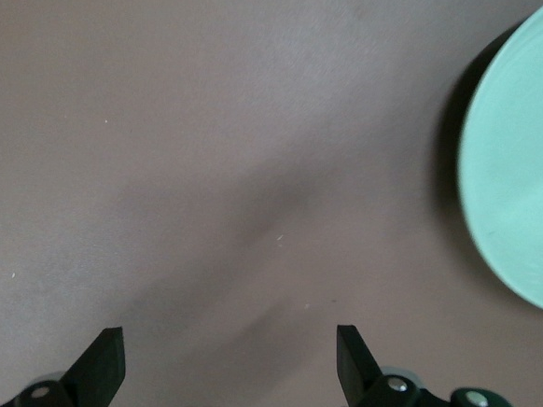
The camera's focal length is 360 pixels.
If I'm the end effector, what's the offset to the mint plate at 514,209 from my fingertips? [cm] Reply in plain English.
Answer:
The fingertips need to go 17.5 cm right, 4.7 cm up and 6.5 cm forward.
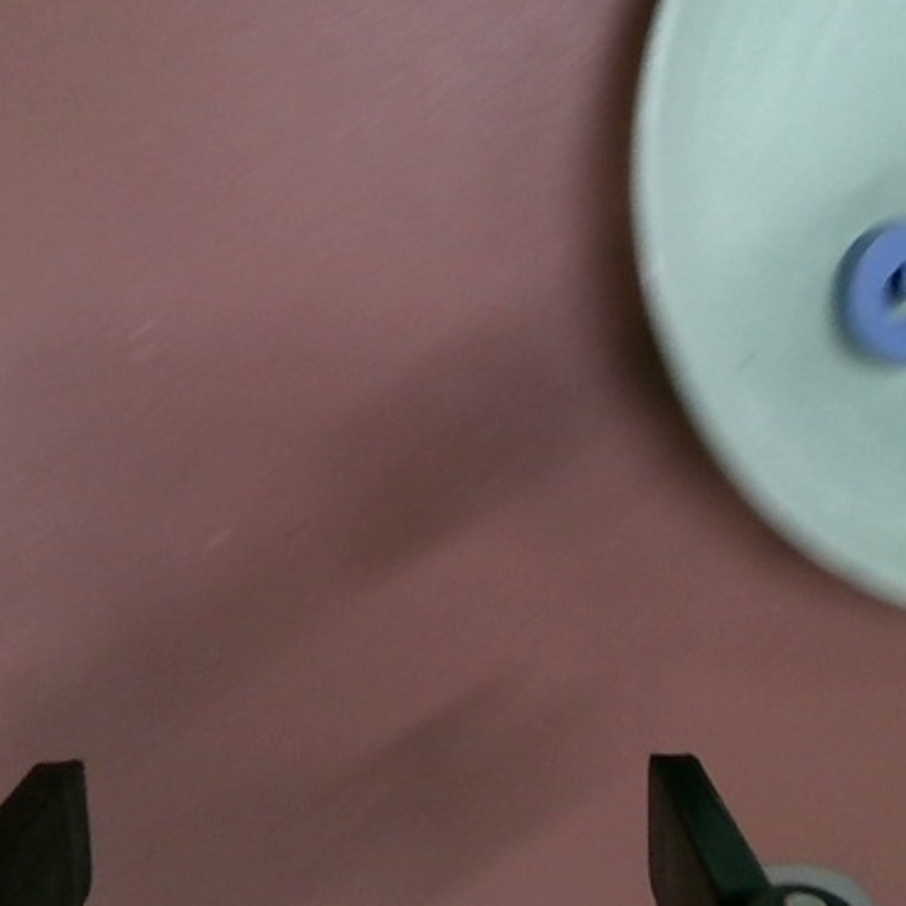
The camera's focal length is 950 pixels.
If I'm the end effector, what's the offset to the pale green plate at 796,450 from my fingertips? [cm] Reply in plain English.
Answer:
The fingertips need to go 9.2 cm right, 4.9 cm up and 5.0 cm forward.
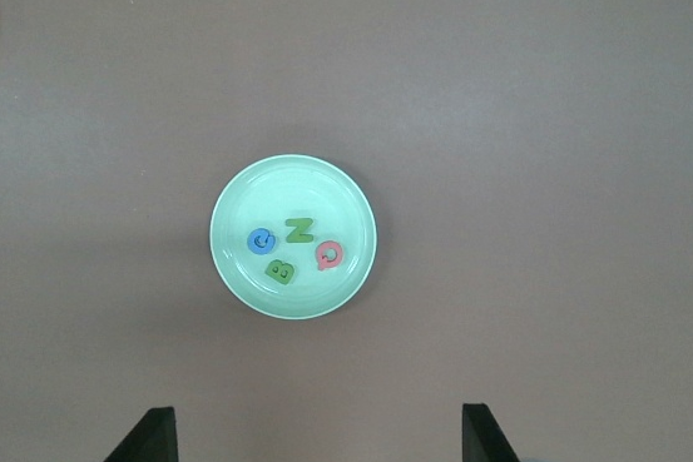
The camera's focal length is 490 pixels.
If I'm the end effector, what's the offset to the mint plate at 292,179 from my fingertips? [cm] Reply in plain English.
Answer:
The fingertips need to go 5.6 cm left, 8.0 cm up and 43.5 cm forward.
